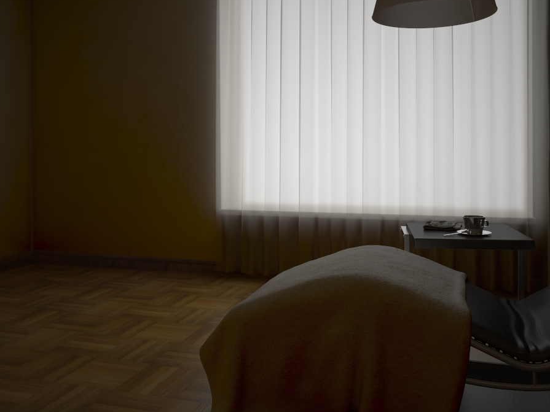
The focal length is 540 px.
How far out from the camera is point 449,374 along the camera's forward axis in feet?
5.39

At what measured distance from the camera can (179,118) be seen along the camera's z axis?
4.01 meters

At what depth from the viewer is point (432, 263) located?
2169 mm

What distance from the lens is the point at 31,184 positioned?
4.48m

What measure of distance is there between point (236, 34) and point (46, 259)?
240cm

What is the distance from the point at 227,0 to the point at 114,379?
8.51 feet

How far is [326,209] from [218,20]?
153 cm

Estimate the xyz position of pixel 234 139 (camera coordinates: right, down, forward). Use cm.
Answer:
(-28, -47, 379)

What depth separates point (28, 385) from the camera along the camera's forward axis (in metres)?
2.21

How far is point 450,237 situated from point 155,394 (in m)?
1.37

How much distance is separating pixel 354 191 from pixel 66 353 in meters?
1.94

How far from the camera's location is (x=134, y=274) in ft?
13.4

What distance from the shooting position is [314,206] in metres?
3.69

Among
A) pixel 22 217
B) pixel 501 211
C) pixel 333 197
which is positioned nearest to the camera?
pixel 501 211

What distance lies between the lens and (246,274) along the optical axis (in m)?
4.01

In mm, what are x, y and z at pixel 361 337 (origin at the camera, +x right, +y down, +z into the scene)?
(267, 405, 1724)

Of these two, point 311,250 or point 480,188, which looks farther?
point 311,250

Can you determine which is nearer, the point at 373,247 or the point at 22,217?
the point at 373,247

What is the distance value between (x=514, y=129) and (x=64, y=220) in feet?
11.2

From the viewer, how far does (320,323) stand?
178 cm

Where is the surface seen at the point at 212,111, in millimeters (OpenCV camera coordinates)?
(-457, -689, 3918)

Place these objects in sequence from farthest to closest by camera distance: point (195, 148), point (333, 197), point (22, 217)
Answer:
point (22, 217)
point (195, 148)
point (333, 197)

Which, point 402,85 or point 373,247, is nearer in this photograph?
point 373,247
